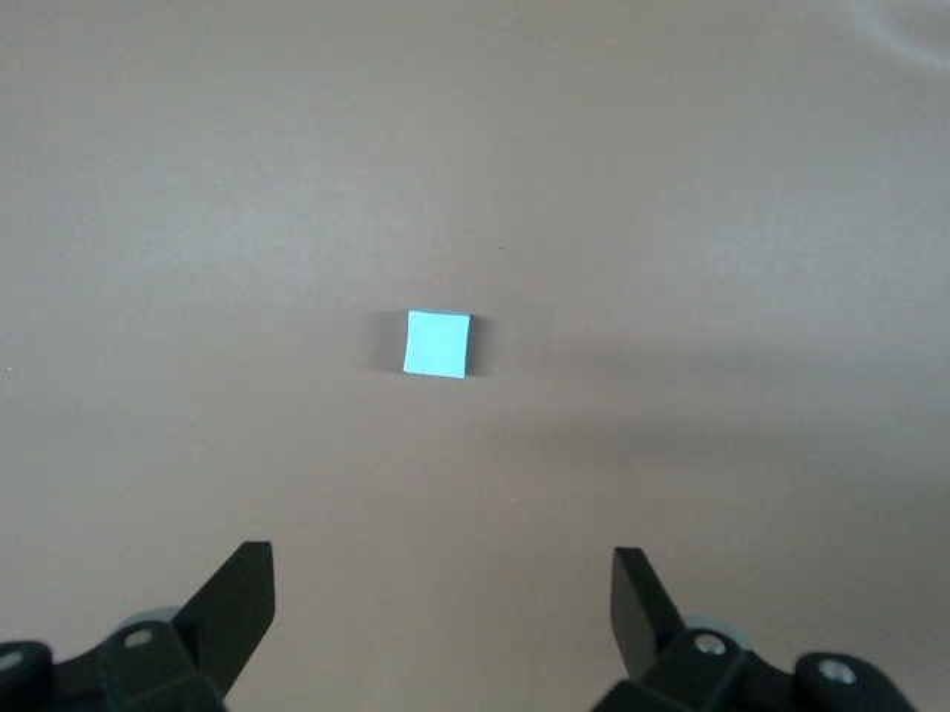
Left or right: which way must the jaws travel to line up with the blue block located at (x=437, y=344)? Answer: Should be left.
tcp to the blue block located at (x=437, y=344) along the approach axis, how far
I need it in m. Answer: The blue block located at (x=437, y=344): 0.39 m.
